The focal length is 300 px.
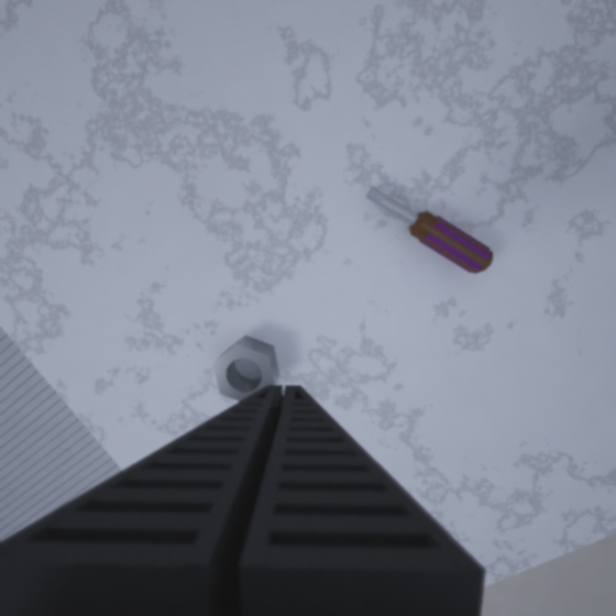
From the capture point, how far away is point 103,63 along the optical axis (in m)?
0.187

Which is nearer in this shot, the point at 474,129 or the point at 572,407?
the point at 474,129

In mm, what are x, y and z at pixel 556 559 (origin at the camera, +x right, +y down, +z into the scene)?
(198, 201, 243)

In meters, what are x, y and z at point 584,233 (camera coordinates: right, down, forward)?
(0.174, -0.047, 0.192)

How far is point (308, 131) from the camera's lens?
0.188 metres

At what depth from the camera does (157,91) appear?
189 millimetres

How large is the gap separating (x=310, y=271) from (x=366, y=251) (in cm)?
3.9

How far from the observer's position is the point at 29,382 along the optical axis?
43.09 inches

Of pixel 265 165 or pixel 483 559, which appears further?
pixel 483 559

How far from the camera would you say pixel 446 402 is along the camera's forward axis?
22.0 cm

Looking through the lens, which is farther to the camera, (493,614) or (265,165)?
(493,614)

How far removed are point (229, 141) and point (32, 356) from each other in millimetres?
218

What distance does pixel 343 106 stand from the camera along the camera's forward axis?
0.184m

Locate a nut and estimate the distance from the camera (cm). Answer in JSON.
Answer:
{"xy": [238, 382], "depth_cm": 21.5}

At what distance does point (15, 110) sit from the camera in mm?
195

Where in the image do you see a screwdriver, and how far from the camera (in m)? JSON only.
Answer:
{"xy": [439, 234], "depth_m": 0.180}

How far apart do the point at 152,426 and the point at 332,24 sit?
0.297 m

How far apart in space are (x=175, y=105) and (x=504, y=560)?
41.2cm

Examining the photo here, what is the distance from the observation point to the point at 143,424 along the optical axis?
238 mm
